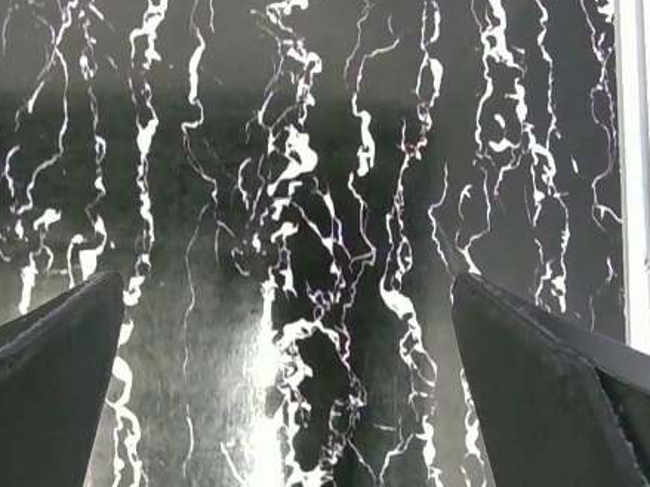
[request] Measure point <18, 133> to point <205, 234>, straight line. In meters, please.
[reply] 0.176
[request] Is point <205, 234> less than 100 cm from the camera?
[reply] yes
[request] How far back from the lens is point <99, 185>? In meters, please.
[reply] 0.455
